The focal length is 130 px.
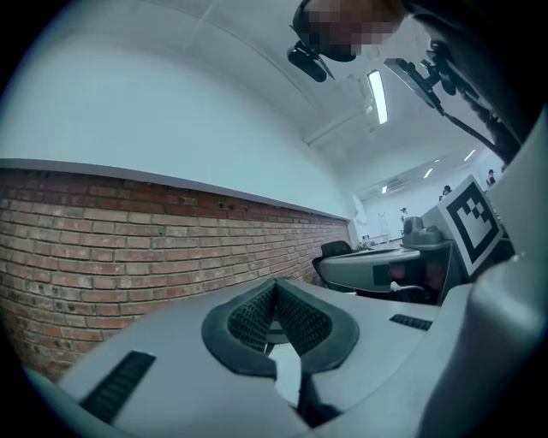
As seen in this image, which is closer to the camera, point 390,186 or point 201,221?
point 201,221

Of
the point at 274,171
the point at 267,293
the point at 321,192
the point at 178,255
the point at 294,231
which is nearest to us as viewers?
the point at 267,293

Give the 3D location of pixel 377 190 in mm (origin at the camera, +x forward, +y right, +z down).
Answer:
(3987, 3785, -1010)

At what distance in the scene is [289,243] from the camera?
3.983ft

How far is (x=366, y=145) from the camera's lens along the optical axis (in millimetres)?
2730

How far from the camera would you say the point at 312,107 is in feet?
5.89

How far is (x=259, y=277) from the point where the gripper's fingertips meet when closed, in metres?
0.84

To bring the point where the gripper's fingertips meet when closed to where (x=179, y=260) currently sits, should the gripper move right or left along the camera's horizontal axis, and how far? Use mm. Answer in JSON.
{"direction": "left", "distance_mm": 484}

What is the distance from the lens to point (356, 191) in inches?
125.23

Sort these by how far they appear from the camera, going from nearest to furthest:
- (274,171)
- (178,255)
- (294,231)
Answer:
(178,255)
(274,171)
(294,231)

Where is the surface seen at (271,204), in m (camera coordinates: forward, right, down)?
(1.182, -0.024, -0.118)

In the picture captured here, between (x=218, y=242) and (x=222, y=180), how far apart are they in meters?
0.37

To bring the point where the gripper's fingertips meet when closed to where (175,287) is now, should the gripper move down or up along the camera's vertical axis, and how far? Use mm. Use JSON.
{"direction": "down", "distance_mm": 283}

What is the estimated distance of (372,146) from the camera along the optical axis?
103.88 inches

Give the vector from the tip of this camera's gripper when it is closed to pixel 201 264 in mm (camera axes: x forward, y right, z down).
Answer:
(510, -400, 201)

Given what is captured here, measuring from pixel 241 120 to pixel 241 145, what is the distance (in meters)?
0.36

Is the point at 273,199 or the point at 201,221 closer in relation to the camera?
the point at 201,221

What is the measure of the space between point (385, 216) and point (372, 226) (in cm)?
64.1

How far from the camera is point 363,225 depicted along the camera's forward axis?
14.473ft

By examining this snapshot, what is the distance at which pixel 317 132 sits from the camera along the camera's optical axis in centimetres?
209.4

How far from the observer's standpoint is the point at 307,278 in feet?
4.14

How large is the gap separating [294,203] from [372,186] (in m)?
3.29

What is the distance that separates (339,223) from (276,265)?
7.156 ft

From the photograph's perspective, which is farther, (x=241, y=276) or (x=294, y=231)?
(x=294, y=231)

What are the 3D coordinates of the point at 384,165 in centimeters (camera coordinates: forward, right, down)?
(264.5, 289.1, -137.0)

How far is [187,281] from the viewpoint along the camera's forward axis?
53.8cm

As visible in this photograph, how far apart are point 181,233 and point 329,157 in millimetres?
3611
